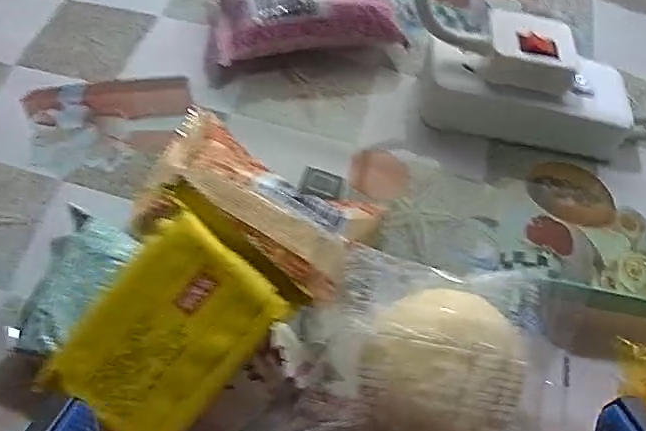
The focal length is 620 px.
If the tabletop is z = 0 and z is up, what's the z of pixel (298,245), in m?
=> ~0.03 metres
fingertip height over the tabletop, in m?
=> ~0.11 metres
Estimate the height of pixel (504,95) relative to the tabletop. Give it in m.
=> ~0.03 metres
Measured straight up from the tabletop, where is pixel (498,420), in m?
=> ~0.06 metres
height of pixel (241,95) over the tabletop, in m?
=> ~0.00 metres
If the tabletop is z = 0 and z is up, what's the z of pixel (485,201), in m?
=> ~0.00 metres
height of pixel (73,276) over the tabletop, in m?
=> ~0.03 metres
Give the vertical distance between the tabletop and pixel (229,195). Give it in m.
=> ~0.04 metres
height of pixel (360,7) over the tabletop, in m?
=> ~0.03 metres
